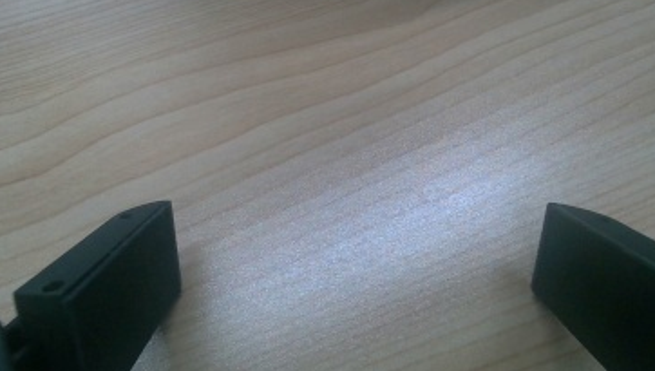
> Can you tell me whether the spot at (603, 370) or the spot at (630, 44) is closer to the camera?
The spot at (603, 370)
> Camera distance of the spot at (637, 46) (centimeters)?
6.5cm
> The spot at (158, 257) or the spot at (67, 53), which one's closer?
The spot at (158, 257)
